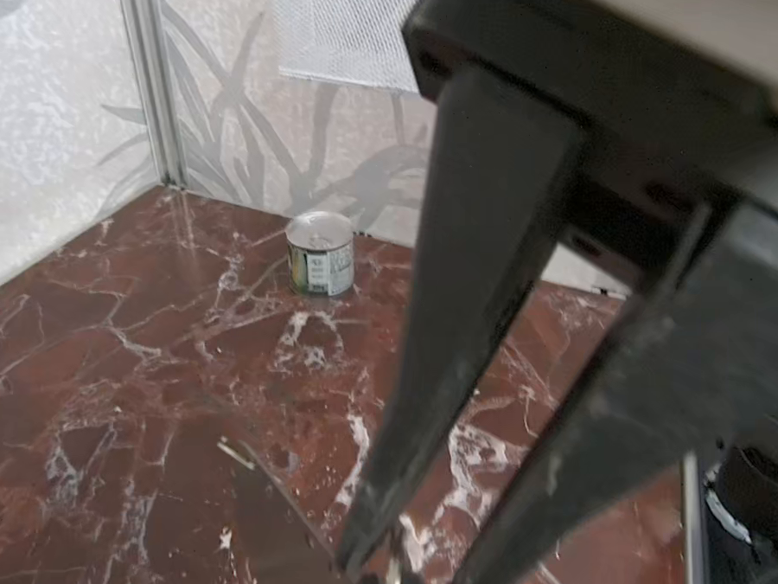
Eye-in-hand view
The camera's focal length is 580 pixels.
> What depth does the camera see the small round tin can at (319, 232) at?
The small round tin can at (319, 232) sits about 0.636 metres away.
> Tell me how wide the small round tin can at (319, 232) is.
Approximately 0.068 metres.
